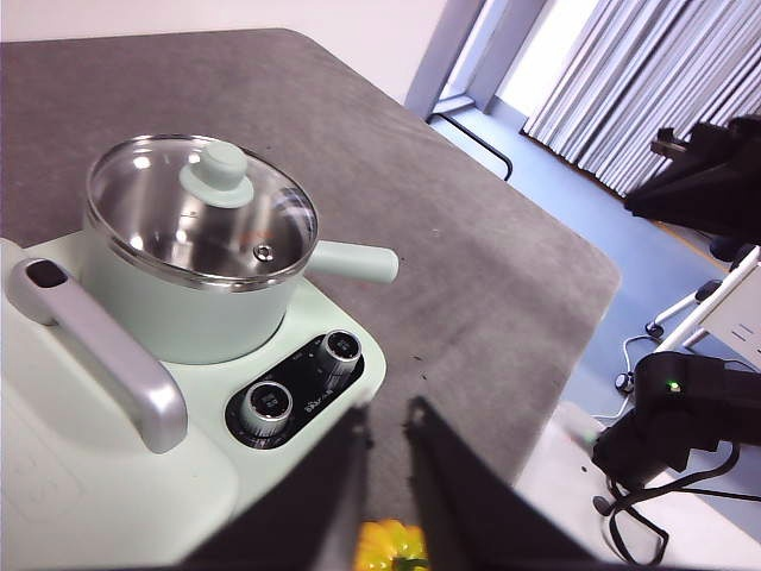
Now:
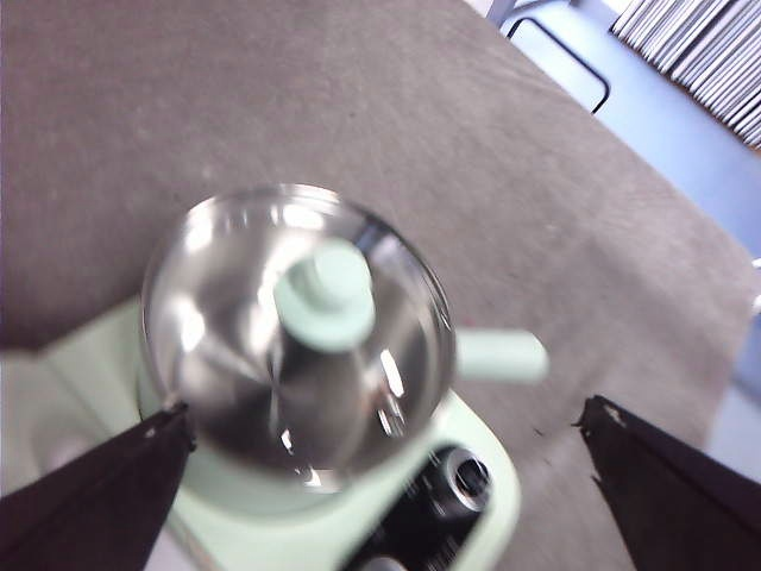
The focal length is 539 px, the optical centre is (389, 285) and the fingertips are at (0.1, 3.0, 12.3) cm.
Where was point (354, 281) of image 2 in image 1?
[236, 162]
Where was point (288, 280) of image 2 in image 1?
[190, 167]
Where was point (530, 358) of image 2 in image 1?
[387, 264]
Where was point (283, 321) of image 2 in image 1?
[185, 190]
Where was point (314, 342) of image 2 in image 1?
[206, 200]
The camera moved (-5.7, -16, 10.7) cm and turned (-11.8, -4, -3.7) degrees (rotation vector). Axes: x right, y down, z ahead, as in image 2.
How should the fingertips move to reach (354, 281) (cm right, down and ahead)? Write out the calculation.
Same point in image 1: (236, 162)
Lens distortion: small
Without the rotation = (236, 162) rotated by (11.8, 4, 3.7) degrees = (279, 32)
Parallax in y = 32 − 281 = -249 px
Pixels from centre = 32 − 285 = -253 px
Depth = (focal length × move down − pixels from centre × move ahead) ÷ parallax = (539 × (-16) − (-253) × 10.7) ÷ (-249) = (-8624 − (-2707.1)) ÷ (-249) = -5916.9 ÷ (-249) = 23.8 cm
Right of the camera = (x − centre x) × depth ÷ focal length = (354 − 389) × 23.8 ÷ 539 = -1.5 cm
Down from the camera = (y − centre y) × depth ÷ focal length = (281 − 285) × 23.8 ÷ 539 = -0.2 cm
Offset = (right, down, depth) − fingertips = (-1.5, -0.2, 23.8) − (0.1, 3.0, 12.3) = (-1.6, -3.2, 11.5) cm
Would the fingertips close on that exact spot? no
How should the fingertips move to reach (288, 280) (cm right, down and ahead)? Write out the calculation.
Same point in image 1: (190, 167)
Lens distortion: small
Without the rotation = (190, 167) rotated by (11.8, 4, 3.7) degrees = (231, 35)
Parallax in y = 35 − 280 = -245 px
Pixels from centre = 35 − 285 = -250 px
Depth = (focal length × move down − pixels from centre × move ahead) ÷ parallax = (539 × (-16) − (-250) × 10.7) ÷ (-245) = (-8624 − (-2675)) ÷ (-245) = -5949 ÷ (-245) = 24.3 cm
Right of the camera = (x − centre x) × depth ÷ focal length = (288 − 389) × 24.3 ÷ 539 = -4.6 cm
Down from the camera = (y − centre y) × depth ÷ focal length = (280 − 285) × 24.3 ÷ 539 = -0.2 cm
Offset = (right, down, depth) − fingertips = (-4.6, -0.2, 24.3) − (0.1, 3.0, 12.3) = (-4.7, -3.2, 12.0) cm
Would the fingertips close on that exact spot? no
